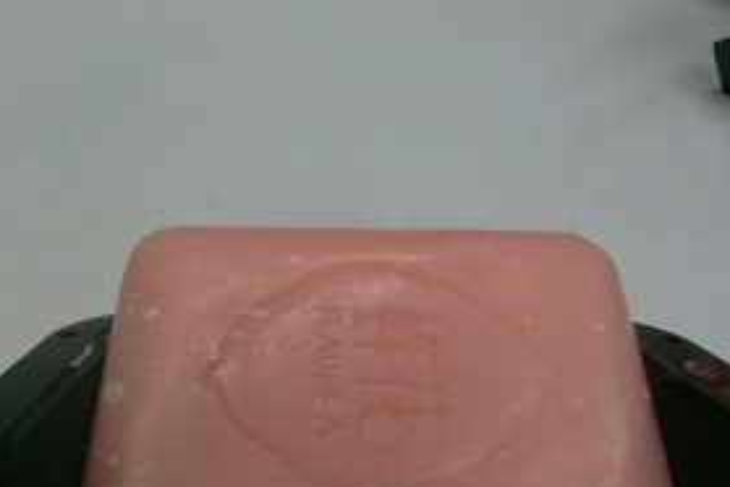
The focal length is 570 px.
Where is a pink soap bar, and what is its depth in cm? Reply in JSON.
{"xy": [375, 430], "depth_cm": 7.0}
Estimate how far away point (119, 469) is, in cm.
7.0
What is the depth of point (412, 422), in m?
0.071
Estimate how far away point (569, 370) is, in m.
0.074
